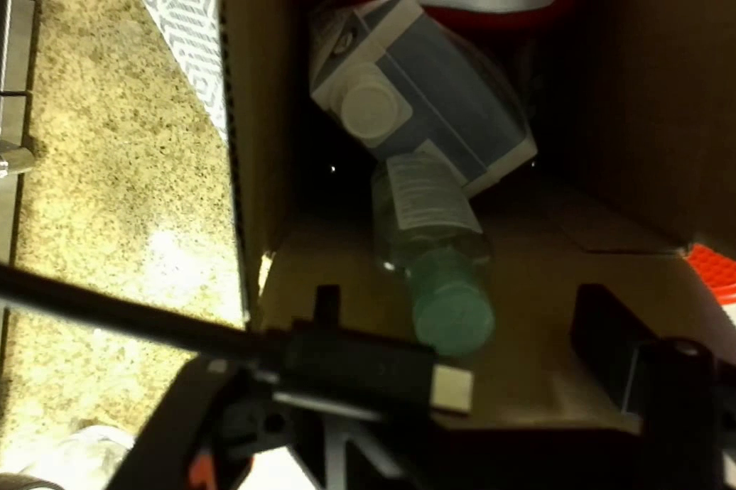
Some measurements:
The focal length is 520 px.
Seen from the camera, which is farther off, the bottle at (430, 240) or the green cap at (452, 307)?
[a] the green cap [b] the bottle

b

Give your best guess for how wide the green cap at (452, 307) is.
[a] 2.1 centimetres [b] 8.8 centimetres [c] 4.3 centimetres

a

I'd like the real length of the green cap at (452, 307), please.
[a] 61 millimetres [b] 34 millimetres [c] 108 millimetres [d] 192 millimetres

b

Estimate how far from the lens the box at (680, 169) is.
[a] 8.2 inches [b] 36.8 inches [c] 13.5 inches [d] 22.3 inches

a

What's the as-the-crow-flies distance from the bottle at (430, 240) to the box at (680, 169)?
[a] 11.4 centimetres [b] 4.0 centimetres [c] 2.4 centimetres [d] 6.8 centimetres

a

